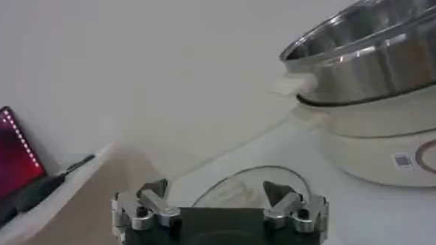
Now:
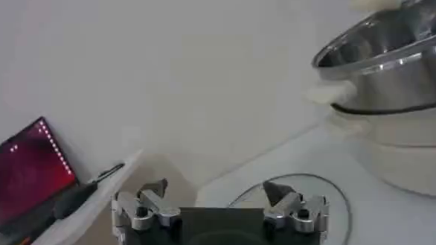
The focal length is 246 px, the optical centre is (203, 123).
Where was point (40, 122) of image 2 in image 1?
[5, 112]
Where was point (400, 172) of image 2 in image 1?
[358, 162]
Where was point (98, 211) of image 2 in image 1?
[63, 203]
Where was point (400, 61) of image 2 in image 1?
[357, 53]
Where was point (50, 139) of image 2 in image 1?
[16, 130]
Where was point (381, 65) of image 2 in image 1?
[341, 58]
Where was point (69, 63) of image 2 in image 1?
[37, 50]
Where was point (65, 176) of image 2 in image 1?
[31, 169]
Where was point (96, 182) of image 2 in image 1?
[64, 175]
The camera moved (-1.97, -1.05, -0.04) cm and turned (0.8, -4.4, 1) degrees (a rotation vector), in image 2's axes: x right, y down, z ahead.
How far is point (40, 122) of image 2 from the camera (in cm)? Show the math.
In image 1: (5, 112)
Lens distortion: small
With the camera's turn undone = (5, 112) rotated by (-0.8, 4.4, -1) degrees = (34, 119)
Shift in x = 34 − 40 = -6 px, too small to triangulate
Depth ≈ 75.7 cm
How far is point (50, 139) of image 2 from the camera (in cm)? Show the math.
In image 1: (16, 130)
Lens distortion: small
With the camera's turn undone = (16, 130) rotated by (-0.8, 4.4, -1) degrees = (44, 136)
Shift in x = 44 − 50 = -6 px, too small to triangulate
Depth ≈ 76.1 cm
